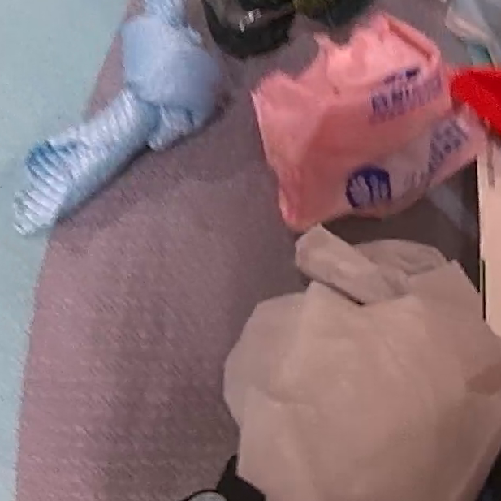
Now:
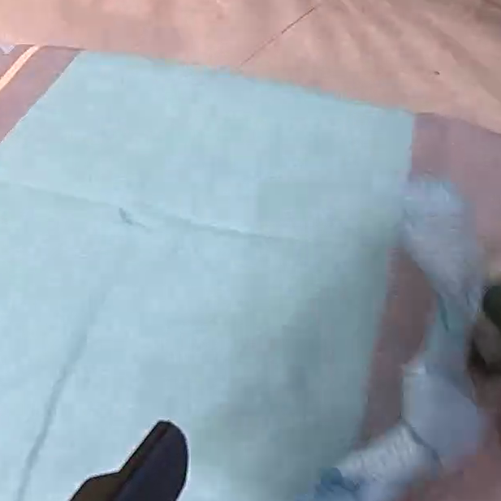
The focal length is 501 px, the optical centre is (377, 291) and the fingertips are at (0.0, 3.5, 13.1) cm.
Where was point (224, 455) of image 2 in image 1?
out of view
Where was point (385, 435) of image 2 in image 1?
[107, 106]
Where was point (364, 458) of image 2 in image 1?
[80, 128]
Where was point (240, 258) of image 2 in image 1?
out of view
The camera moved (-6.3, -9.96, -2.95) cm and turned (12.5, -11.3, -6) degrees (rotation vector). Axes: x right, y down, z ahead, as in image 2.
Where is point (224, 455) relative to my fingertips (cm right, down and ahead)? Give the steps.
Match in image 1: out of view, so can't triangulate
Depth by eye ≈ 19.2 cm
Right of the camera ≈ -6.3 cm
Down from the camera ≈ 6.8 cm
From the fingertips = (right, down, depth) − fingertips = (-6.3, 6.8, 19.2) − (0.0, 3.5, 13.1) = (-6.3, 3.3, 6.1) cm
Between the fingers? no
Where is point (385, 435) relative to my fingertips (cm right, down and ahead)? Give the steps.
Match in image 1: (107, 106)
Lens distortion: too large to triangulate
Depth by eye ≈ 21.4 cm
Right of the camera ≈ 0.3 cm
Down from the camera ≈ 6.4 cm
From the fingertips = (right, down, depth) − fingertips = (0.3, 6.4, 21.4) − (0.0, 3.5, 13.1) = (0.3, 2.9, 8.3) cm
Between the fingers? no
